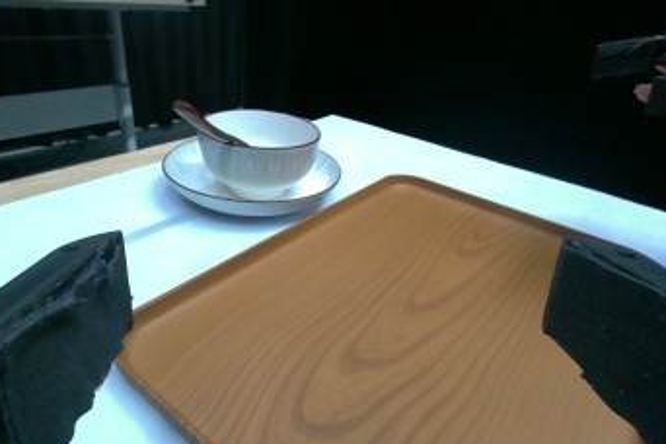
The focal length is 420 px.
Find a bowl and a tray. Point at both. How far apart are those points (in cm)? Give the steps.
Bowl: at (259, 170), depth ~ 36.6 cm
Tray: at (351, 351), depth ~ 25.6 cm
Gap across the image ~ 14.2 cm
Depth gap = 36.6 - 25.6 = 11.0 cm
Distance = sqrt(gap across the image**2 + depth gap**2) = sqrt(14.2**2 + 11.0**2) = 18.0 cm
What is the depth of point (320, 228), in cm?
38.2
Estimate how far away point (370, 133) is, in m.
0.665
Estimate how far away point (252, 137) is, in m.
0.441
